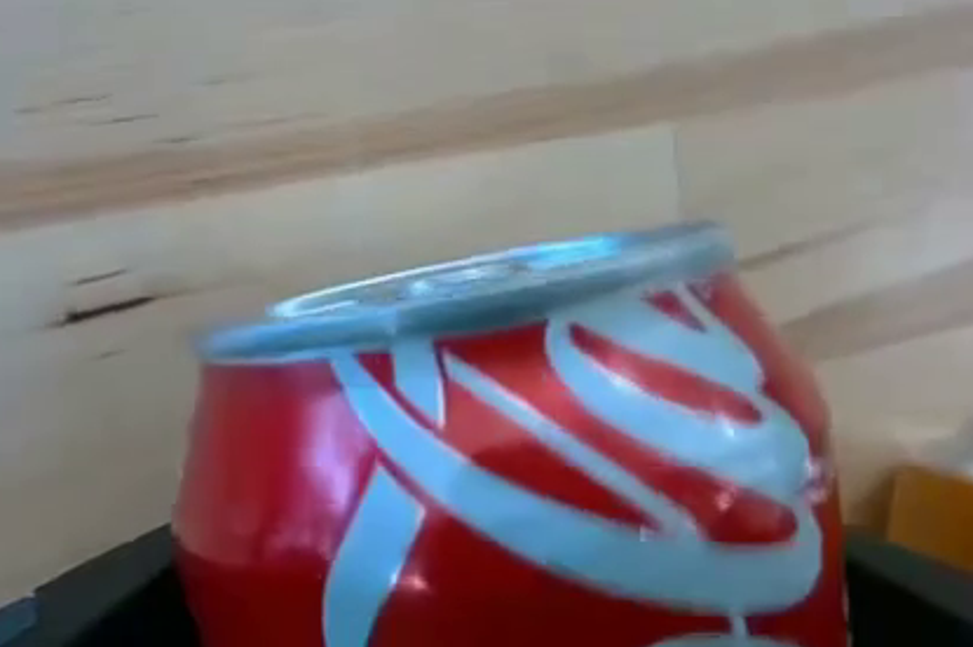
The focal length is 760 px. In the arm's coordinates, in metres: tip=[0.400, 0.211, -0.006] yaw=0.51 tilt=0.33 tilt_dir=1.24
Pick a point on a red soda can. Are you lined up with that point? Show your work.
Red soda can: pixel (502, 563)
Spot straight below the gripper: (509, 539)
Gap right in the image ≈ -0.016 m
Gap up in the image ≈ 0.012 m (measured in the arm's xy plane; from this camera angle, the point appears below the landing spot)
Image right, in the arm's axes = (cos(yaw), sin(yaw)) = (cos(0.51), sin(0.51)) = (0.873, 0.488)
Image up, in the arm's axes = (-sin(yaw), cos(yaw)) = (-0.488, 0.873)
Move = gap right × image right + gap up × image up = -0.016 × (0.873, 0.488) + 0.012 × (-0.488, 0.873) = (-0.020, 0.003) m
New position = tip + move = (0.400, 0.211) + (-0.020, 0.003) = (0.380, 0.214) m
Distance to move = √((-0.020)² + 0.003²) = 0.02022 m
Lined up (within 0.02 m)? 0.02022 ≥ 0.02, so no
